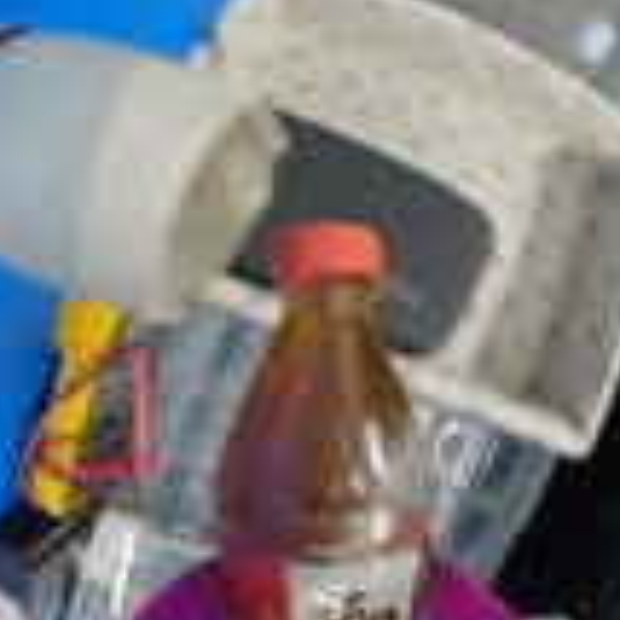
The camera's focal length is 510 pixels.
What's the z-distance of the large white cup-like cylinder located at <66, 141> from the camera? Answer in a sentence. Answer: That's 109 millimetres.
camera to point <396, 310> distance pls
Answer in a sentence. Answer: It's 291 millimetres away.
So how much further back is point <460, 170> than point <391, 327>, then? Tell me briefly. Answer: Approximately 88 millimetres.
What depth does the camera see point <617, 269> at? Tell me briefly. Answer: Estimated at 328 millimetres.
